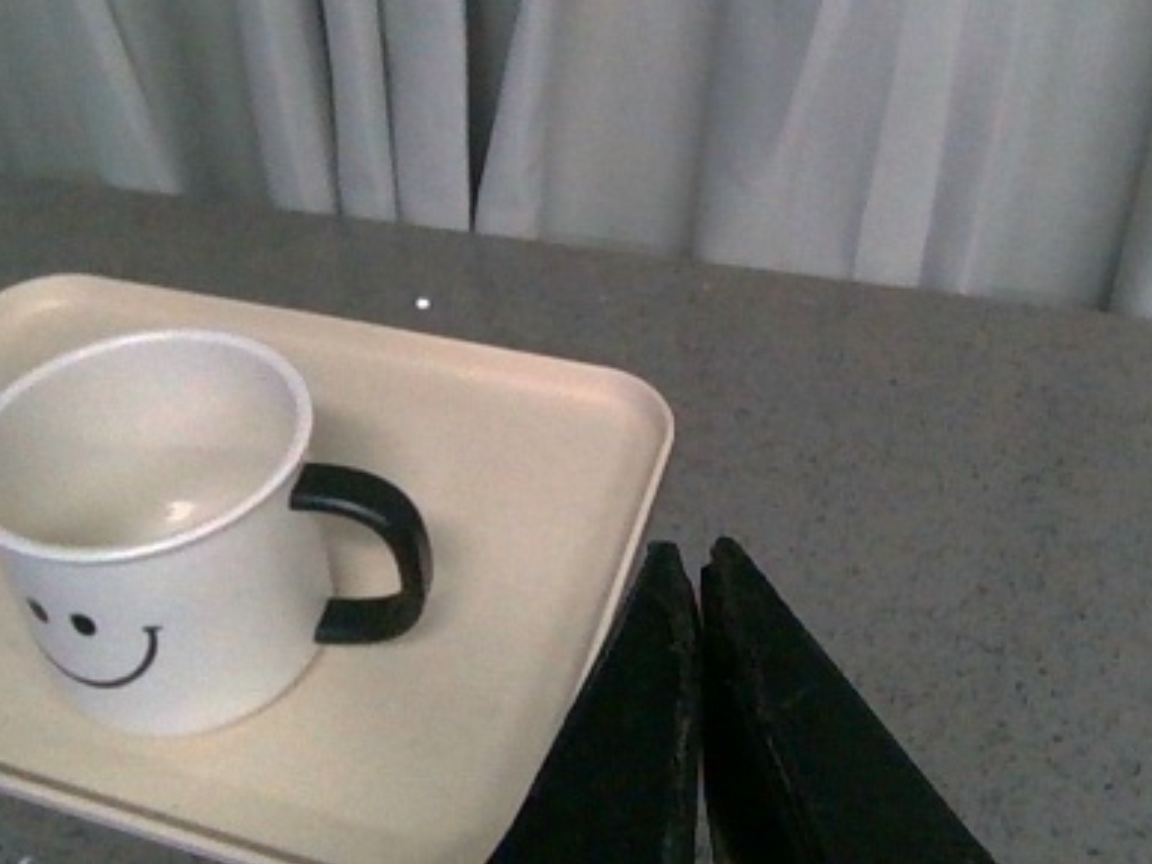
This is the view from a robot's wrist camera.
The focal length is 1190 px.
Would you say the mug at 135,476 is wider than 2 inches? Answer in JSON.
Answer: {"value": true}
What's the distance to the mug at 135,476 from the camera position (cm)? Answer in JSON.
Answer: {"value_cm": 37}
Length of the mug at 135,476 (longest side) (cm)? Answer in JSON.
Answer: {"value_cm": 12}
